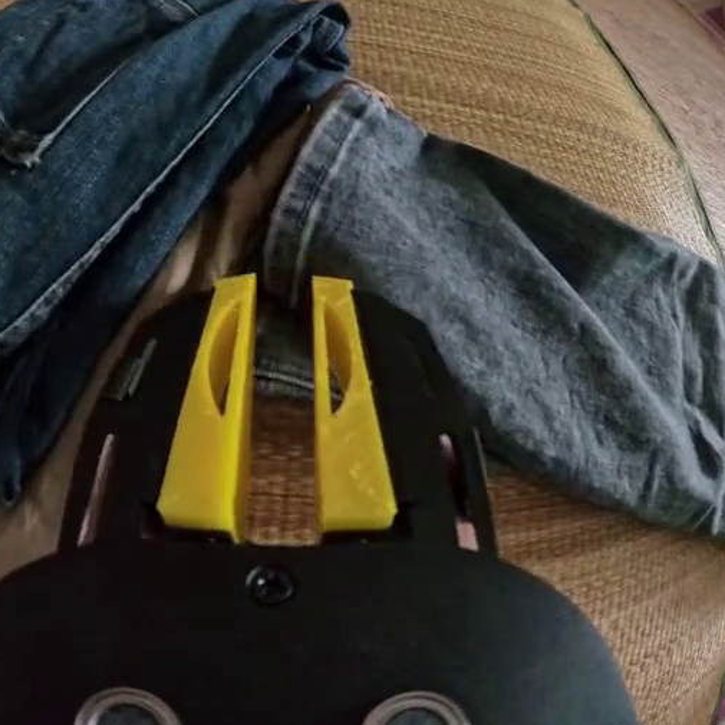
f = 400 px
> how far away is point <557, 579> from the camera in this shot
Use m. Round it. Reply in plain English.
Point <557, 579> lies at roughly 0.24 m from the camera.
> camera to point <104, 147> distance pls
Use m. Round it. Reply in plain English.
Point <104, 147> has a depth from the camera of 0.16 m.
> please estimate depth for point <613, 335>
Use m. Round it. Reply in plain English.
The range from the camera to point <613, 335> is 0.28 m.
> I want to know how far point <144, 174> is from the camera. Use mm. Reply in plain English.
Point <144, 174> has a depth from the camera of 169 mm.
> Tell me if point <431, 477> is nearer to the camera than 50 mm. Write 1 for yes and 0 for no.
0
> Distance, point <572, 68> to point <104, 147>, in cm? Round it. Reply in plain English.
The Euclidean distance from point <572, 68> to point <104, 147> measures 57 cm.
